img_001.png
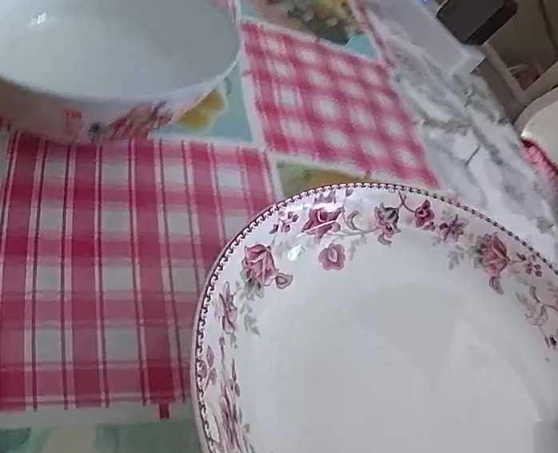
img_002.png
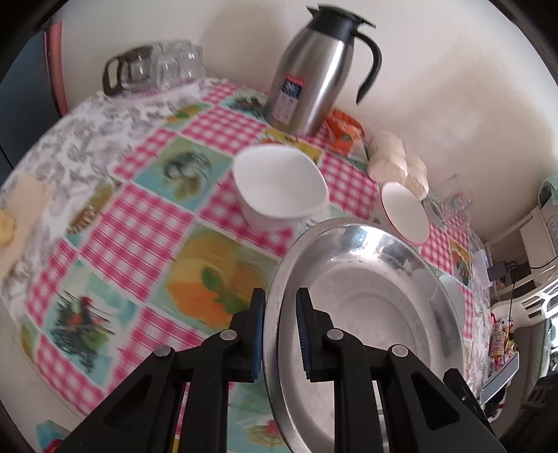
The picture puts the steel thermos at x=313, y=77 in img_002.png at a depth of 28.1 centimetres.
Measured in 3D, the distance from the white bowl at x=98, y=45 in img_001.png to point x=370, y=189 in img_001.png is 14.0 centimetres.
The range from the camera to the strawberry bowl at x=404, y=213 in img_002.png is 33.2 centimetres.
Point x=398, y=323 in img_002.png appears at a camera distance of 17.7 centimetres.
